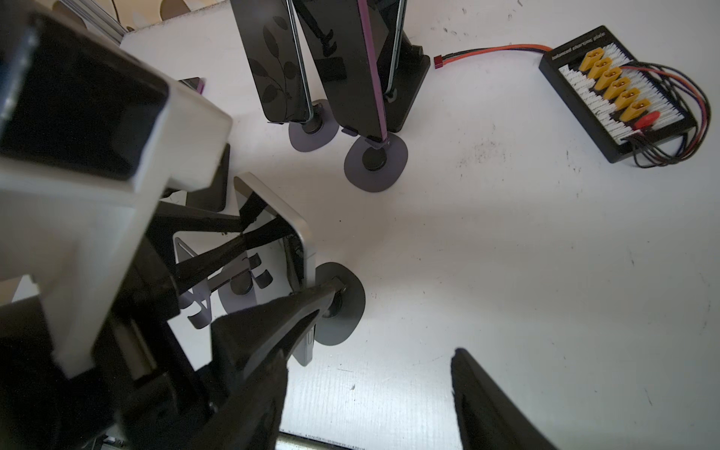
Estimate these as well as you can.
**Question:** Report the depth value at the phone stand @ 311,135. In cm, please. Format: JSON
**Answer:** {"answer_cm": 37.9}

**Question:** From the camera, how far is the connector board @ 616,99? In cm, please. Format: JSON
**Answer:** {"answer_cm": 25.6}

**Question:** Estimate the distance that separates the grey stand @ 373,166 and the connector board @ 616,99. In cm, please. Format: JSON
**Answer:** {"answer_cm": 25.9}

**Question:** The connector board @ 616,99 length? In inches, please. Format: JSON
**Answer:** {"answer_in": 5.4}

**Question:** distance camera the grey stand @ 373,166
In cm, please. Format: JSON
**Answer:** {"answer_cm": 32.8}

